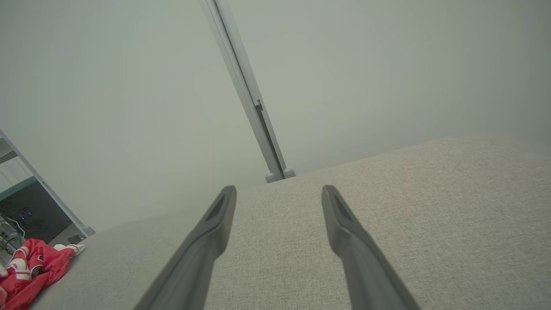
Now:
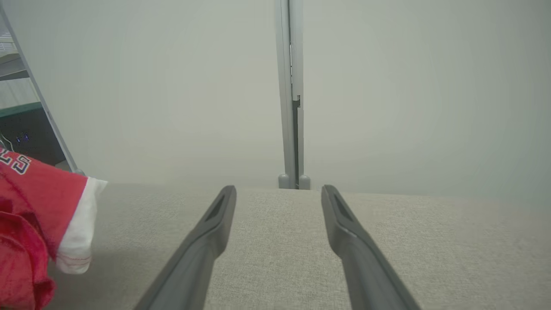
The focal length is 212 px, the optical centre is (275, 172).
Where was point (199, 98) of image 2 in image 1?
[173, 128]
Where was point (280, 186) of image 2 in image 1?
[269, 184]
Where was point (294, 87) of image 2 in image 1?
[252, 93]
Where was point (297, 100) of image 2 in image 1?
[258, 105]
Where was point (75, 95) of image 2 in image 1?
[63, 160]
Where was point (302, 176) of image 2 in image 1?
[286, 170]
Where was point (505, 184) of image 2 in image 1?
[467, 120]
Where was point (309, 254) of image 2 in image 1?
[283, 225]
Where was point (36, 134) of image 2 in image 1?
[38, 207]
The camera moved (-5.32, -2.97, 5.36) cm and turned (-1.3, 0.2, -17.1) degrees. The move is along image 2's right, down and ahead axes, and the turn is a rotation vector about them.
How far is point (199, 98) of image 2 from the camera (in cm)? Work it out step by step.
In image 1: (173, 128)
Lens distortion: small
With the camera's turn undone = (173, 128) rotated by (1.3, -0.2, 17.1) degrees = (190, 94)
Shift in x = 190 − 199 = -9 px, too small to triangulate
Depth by eye ≈ 69.7 cm
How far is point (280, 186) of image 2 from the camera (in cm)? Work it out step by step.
In image 1: (269, 184)
Lens distortion: small
With the camera's turn undone = (269, 184) rotated by (1.3, -0.2, 17.1) degrees = (266, 177)
Shift in x = 266 − 280 = -14 px
Pixels from centre = 266 − 275 = -9 px
Depth = (focal length × move right − pixels from centre × move ahead) ÷ shift = (212 × (-5.32) − (-9) × 5.36) ÷ (-14) = (-1127.84 − (-48.24)) ÷ (-14) = -1079.6 ÷ (-14) = 77.1 cm
